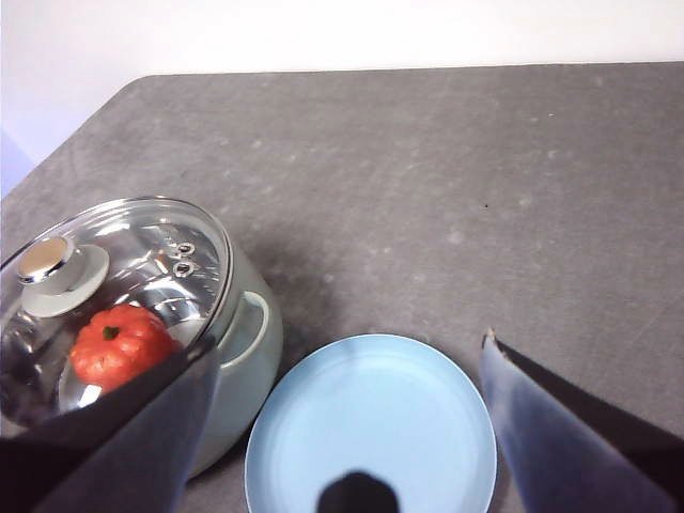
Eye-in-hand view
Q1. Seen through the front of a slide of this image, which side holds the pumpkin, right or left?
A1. Left.

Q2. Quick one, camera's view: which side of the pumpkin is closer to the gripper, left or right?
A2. Right.

